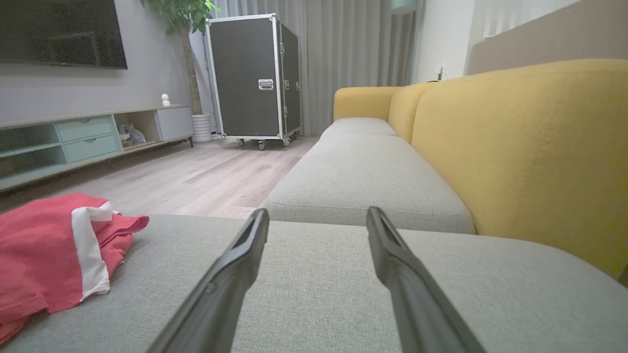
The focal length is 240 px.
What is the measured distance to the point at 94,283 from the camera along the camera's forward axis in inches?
11.16

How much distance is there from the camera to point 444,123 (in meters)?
0.932

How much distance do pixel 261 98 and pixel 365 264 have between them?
250.3 centimetres

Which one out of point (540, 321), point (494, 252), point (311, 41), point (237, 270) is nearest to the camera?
point (237, 270)

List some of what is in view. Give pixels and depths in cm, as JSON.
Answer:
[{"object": "black wheeled flight case", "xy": [252, 79], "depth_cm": 243.4}, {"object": "garment", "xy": [49, 250], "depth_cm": 26.7}, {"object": "low cabinet", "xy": [89, 137], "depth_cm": 176.6}]

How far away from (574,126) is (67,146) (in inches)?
99.43

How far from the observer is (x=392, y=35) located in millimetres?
3019

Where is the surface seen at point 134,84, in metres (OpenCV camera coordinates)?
(-1.853, -1.156, 2.443)

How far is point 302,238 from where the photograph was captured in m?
0.401

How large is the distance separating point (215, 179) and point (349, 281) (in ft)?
5.714

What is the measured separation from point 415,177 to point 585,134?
15.55 inches

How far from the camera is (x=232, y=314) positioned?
0.072 m

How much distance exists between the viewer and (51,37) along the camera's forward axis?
1636 mm

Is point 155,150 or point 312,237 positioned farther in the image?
point 155,150

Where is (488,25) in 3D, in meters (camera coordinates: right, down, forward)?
(1.004, -0.981, 1.338)

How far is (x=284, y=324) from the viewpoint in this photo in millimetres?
244

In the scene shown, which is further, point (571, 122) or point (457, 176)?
point (457, 176)

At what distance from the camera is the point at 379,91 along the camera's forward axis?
2.514 m
